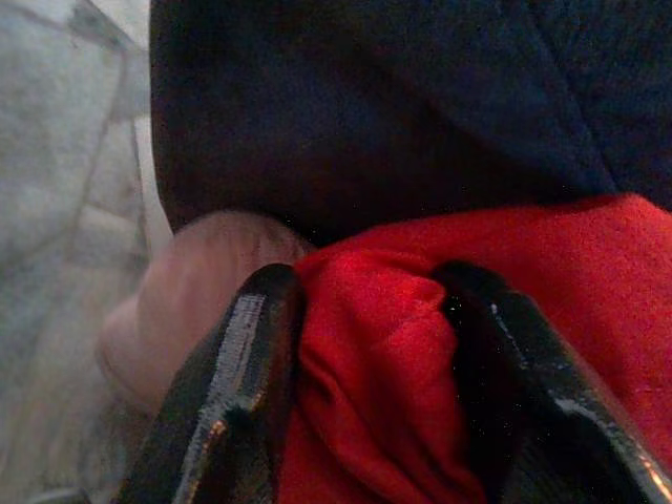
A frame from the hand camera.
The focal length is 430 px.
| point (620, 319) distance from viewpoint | 8 cm. |
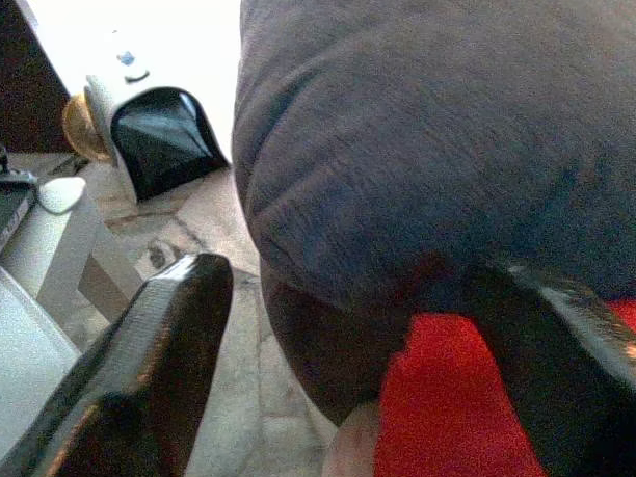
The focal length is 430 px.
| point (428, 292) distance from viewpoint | 13 cm. |
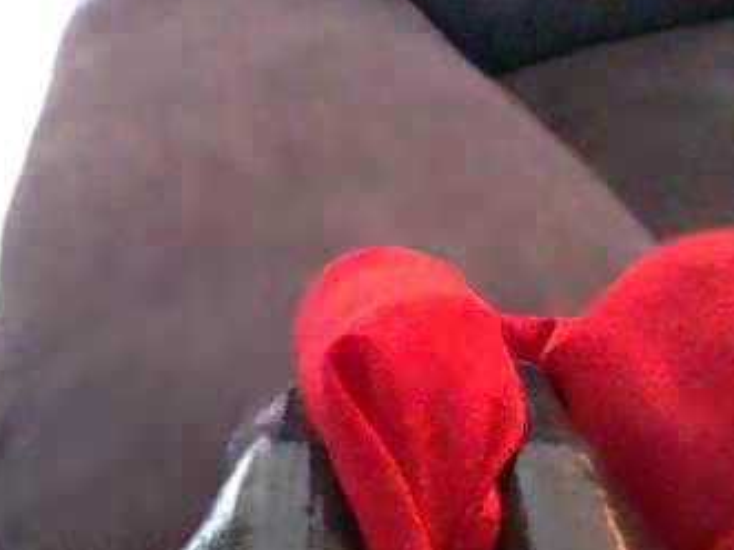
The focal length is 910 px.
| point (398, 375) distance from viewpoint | 7 cm. |
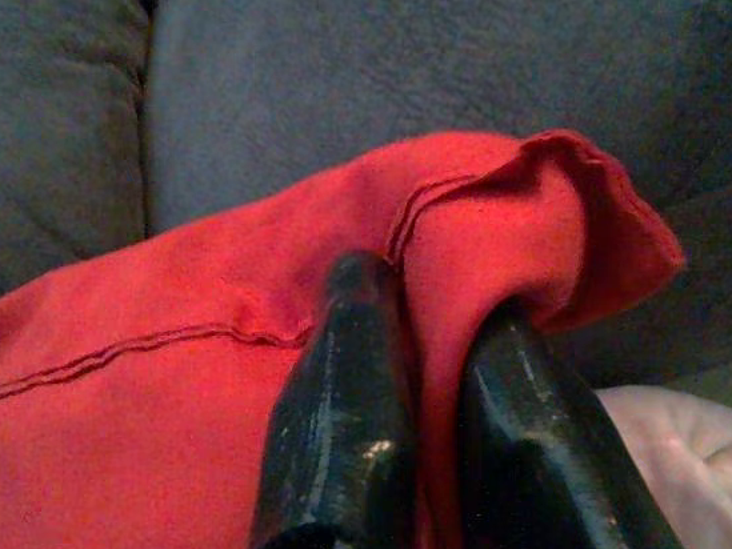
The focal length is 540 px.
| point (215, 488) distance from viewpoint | 9 cm. |
